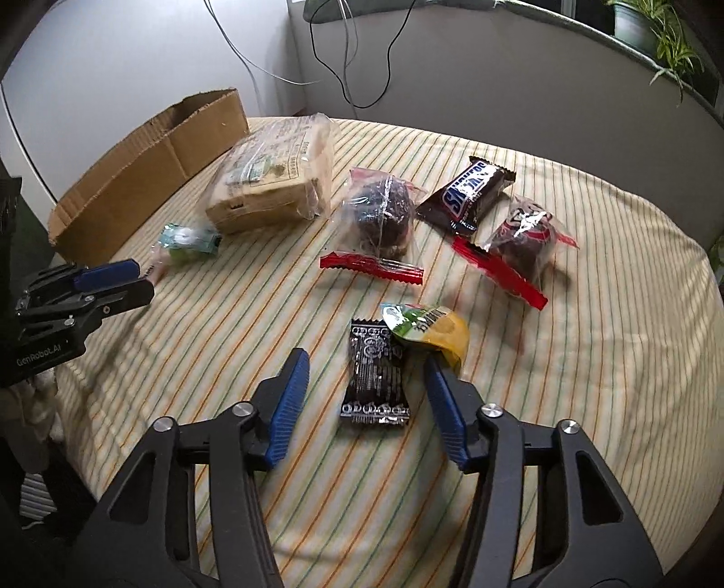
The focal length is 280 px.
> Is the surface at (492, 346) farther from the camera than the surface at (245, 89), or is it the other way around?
surface at (245, 89)
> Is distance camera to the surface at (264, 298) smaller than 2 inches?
No.
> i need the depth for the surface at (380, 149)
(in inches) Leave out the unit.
9.0
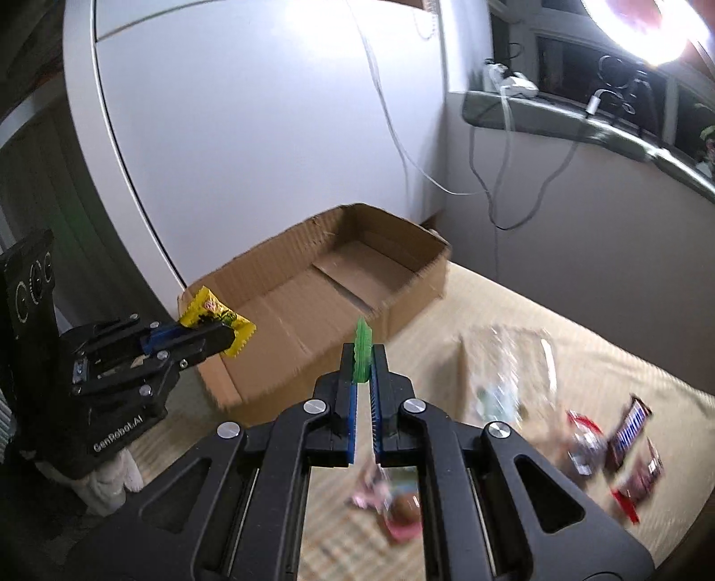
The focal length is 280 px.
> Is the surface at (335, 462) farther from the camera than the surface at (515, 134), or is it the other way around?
surface at (515, 134)
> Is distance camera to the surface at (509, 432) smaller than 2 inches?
No.
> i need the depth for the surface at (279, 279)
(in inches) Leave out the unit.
13.5
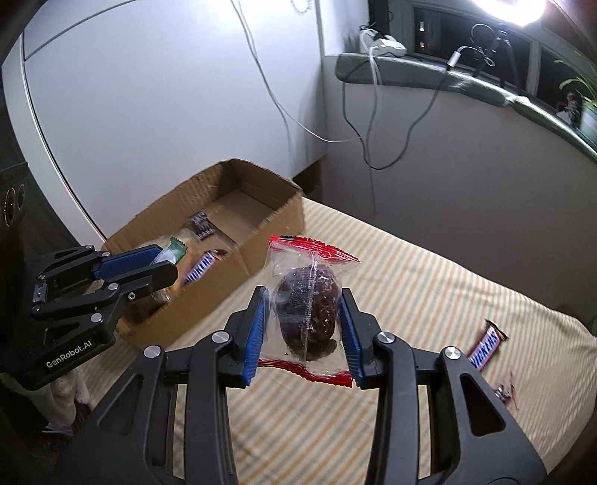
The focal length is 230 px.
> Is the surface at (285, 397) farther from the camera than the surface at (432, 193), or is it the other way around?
surface at (432, 193)
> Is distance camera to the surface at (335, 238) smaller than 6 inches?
No.
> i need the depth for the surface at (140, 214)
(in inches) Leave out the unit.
10.8
